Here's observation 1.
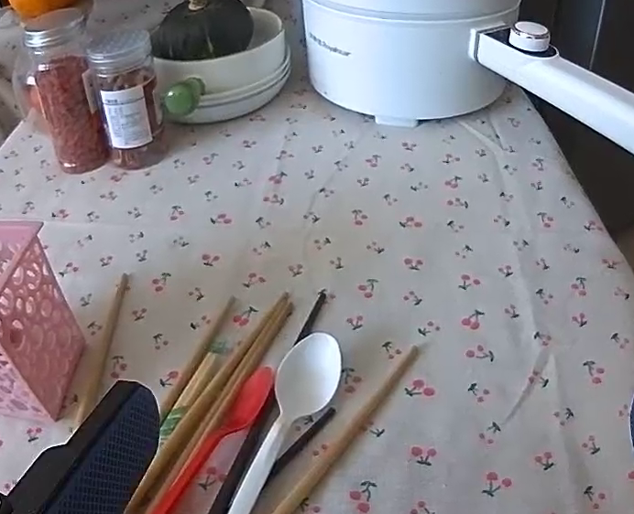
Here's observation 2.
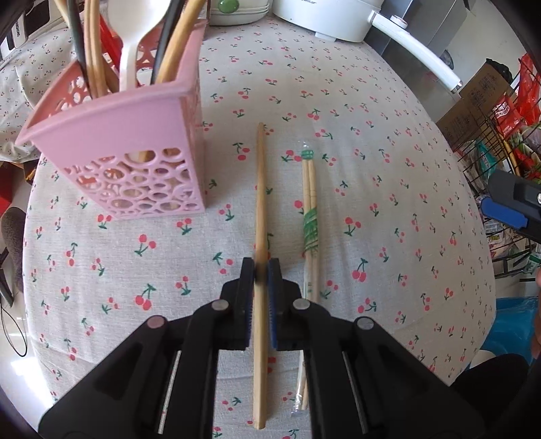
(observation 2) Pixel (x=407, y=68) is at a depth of 533 mm.
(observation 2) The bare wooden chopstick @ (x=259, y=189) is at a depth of 147 mm.
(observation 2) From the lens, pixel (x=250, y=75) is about 199 mm away.
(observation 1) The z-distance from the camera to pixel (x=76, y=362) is 350 mm.
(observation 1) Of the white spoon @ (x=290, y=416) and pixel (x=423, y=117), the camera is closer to the white spoon @ (x=290, y=416).
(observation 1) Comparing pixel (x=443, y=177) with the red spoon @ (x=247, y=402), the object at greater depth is pixel (x=443, y=177).
